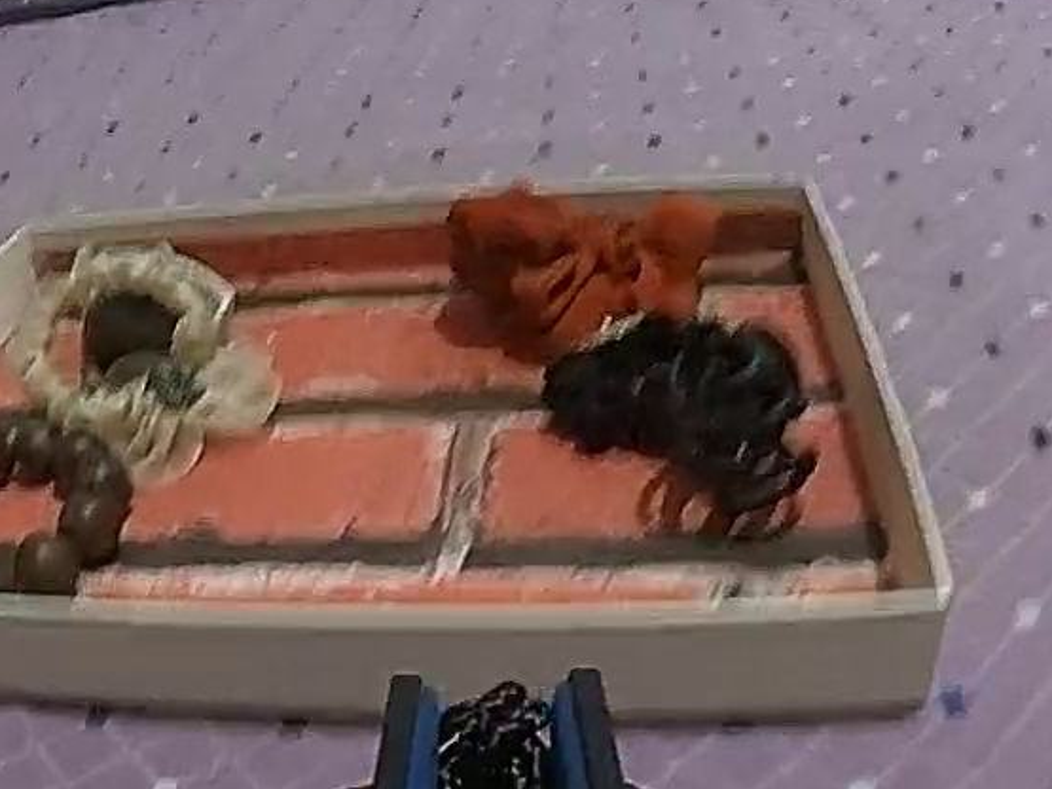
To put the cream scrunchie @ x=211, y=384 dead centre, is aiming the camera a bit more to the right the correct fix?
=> no
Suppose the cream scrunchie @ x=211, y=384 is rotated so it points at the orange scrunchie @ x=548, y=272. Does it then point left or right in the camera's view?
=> right
